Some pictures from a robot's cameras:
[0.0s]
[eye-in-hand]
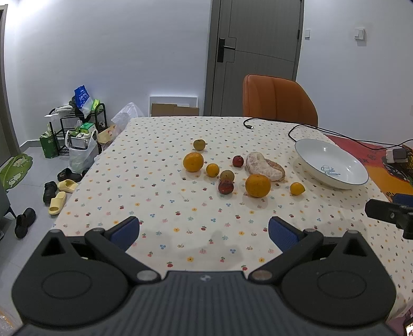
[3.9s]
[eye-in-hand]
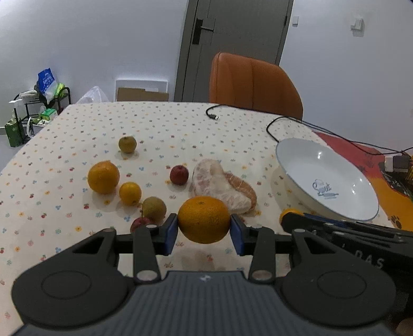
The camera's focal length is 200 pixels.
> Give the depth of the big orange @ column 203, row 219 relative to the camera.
I'd say 13.2 cm.
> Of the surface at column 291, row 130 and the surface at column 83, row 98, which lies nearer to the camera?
The surface at column 291, row 130 is nearer the lens.
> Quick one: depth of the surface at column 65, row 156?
About 25.2 cm.
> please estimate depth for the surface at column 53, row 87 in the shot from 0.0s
Estimated at 152.6 cm.
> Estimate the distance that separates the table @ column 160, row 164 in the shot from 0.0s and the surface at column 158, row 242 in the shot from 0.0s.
Somewhere around 19.0 cm.
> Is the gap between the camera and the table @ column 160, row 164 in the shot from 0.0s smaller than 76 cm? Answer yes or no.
yes
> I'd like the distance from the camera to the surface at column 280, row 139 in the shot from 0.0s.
Its depth is about 56.0 cm.
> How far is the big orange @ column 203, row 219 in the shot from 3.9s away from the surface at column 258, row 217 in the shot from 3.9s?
The distance is about 11.5 cm.
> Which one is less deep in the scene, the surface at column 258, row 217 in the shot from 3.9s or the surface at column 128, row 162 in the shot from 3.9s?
I'd say the surface at column 258, row 217 in the shot from 3.9s.
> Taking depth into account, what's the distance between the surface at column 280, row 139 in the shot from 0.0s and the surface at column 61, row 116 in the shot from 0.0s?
Roughly 199.1 cm in a straight line.
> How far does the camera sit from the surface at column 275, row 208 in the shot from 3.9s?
It's roughly 23.9 cm from the lens.
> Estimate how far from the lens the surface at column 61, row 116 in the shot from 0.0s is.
The depth is 152.8 cm.
